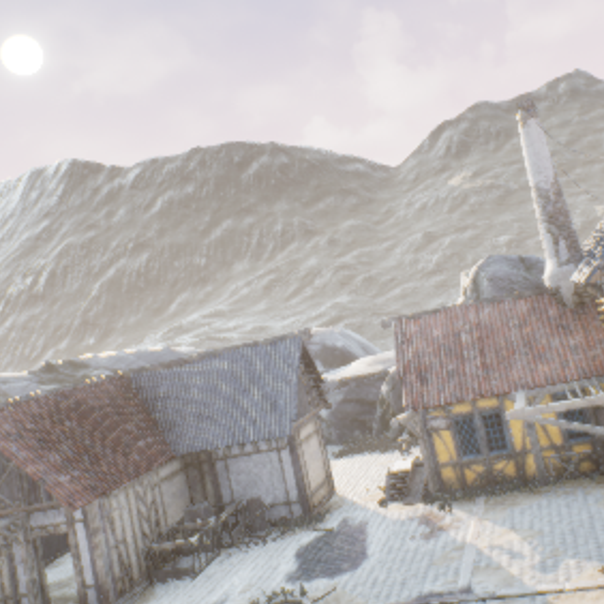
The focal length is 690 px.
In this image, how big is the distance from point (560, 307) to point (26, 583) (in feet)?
59.0

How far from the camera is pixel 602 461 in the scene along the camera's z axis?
813 inches

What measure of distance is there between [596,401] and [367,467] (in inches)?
503

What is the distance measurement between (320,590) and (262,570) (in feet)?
9.29

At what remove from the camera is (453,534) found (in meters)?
19.1

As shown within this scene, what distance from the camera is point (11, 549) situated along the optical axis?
2076 cm

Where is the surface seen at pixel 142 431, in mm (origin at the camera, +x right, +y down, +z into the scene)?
(-5389, 4343, 24316)

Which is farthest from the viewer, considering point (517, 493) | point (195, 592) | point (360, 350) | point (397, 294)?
point (397, 294)

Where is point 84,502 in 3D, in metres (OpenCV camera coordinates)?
(-5.78, 5.30, 19.39)

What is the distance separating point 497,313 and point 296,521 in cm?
954

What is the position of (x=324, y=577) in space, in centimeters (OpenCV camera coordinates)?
(63, 696, 1834)

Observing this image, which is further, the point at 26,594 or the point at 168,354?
the point at 168,354

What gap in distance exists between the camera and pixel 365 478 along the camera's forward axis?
89.7 feet

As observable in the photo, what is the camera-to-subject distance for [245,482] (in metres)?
24.3

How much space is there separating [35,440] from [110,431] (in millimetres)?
2905

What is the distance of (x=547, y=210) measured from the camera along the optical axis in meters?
22.6

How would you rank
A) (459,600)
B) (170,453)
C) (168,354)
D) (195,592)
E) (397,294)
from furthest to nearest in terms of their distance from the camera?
(397,294)
(168,354)
(170,453)
(195,592)
(459,600)

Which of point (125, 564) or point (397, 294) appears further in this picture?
point (397, 294)

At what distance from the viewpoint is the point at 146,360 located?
43205mm

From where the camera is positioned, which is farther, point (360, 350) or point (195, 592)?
point (360, 350)

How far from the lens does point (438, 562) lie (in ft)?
57.3

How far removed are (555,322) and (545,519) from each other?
21.6 feet

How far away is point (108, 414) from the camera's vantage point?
948 inches
